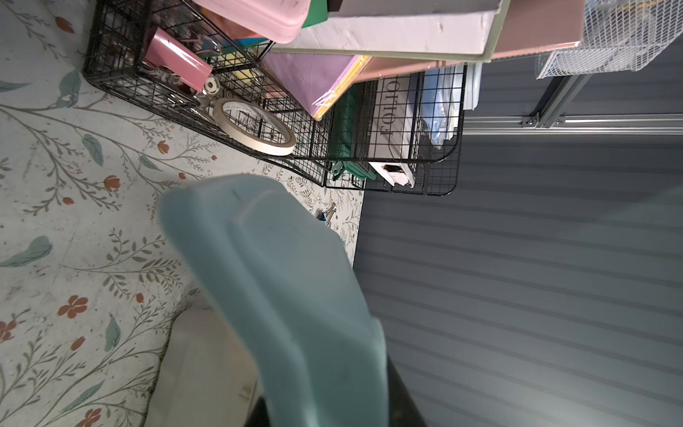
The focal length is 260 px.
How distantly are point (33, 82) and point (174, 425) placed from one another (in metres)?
0.272

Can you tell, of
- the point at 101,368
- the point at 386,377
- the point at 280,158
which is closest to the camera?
the point at 386,377

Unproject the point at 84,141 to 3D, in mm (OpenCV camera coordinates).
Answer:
(-193, -51, 187)

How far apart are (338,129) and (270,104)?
11.3 cm

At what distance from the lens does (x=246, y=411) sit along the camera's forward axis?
0.192 meters

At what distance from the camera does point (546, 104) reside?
661mm

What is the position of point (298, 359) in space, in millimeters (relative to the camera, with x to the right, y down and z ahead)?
(-12, 36, 70)

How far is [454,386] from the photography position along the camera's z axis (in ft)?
2.371

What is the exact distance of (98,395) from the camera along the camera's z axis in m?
0.215

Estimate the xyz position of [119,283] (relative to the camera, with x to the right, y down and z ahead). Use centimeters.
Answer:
(-19.4, 5.7, 22.0)

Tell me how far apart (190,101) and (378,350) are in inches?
10.32

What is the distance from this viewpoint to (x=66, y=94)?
0.175 m

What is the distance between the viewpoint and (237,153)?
12.80 inches

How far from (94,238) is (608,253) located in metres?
0.949

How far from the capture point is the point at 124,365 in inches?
9.12

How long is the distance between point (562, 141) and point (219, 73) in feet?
2.752

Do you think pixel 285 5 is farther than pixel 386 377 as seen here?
Yes

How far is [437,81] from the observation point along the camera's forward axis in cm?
27.8

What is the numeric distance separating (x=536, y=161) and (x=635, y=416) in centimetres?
56.8

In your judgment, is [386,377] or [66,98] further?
[66,98]

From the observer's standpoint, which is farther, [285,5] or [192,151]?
[192,151]

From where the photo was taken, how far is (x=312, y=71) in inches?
10.30

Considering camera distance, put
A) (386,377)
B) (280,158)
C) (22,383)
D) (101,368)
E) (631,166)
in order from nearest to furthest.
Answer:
(386,377) → (22,383) → (101,368) → (280,158) → (631,166)
